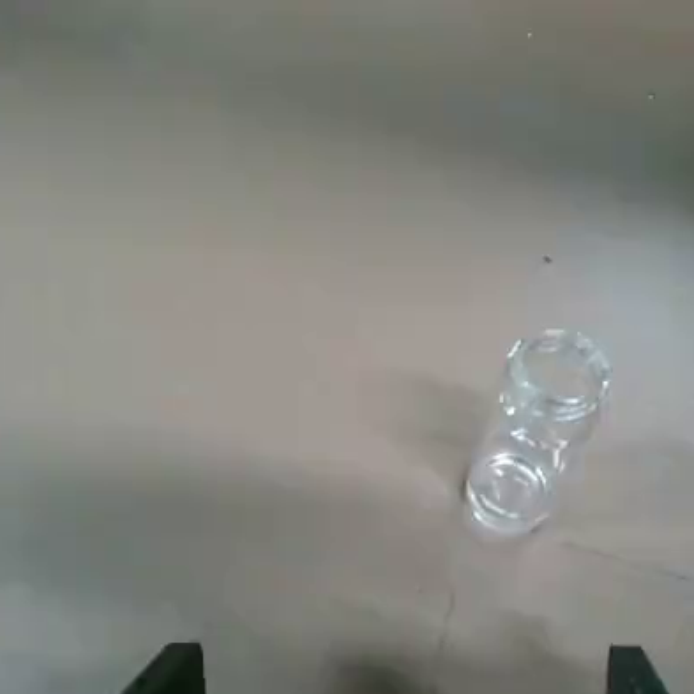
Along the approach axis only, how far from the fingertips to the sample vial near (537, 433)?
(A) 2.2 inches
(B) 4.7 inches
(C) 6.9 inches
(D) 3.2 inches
A
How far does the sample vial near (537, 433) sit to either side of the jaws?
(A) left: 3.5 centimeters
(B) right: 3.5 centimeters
B
